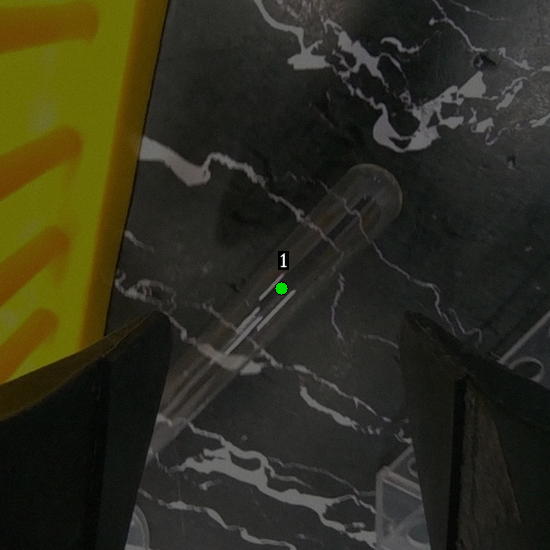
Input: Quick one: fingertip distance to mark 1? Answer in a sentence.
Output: From the end effector fingertips to mark 1 it is 1.0 inches.
